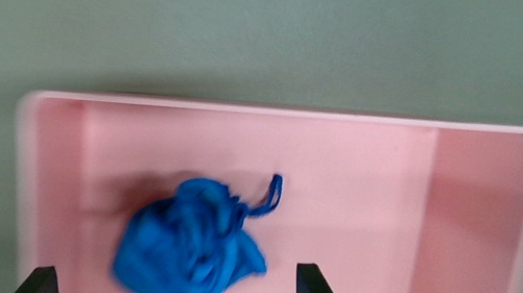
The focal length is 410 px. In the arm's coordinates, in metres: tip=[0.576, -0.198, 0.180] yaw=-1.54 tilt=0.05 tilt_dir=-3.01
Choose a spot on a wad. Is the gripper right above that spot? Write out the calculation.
Wad: pixel (186, 243)
Spot straight below the gripper: (188, 160)
Error right in the image: about -0.002 m
Error up in the image: about -0.056 m
Image right, in the arm's axes = (cos(yaw), sin(yaw)) = (cos(-1.54), sin(-1.54)) = (0.031, -1.000)
Image up, in the arm's axes = (-sin(yaw), cos(yaw)) = (1.000, 0.031)
Move = error right * image right + error up * image up = -0.002 * (0.031, -1.000) + (-0.056) * (1.000, 0.031) = (-0.056, 0.000) m
New position = tip + move = (0.576, -0.198) + (-0.056, 0.000) = (0.520, -0.198) m
Length of the move = sqrt((-0.056)^2 + 0.000^2) = 0.056 m
Lined up (within 0.02 m)? 0.056 >= 0.02, so no
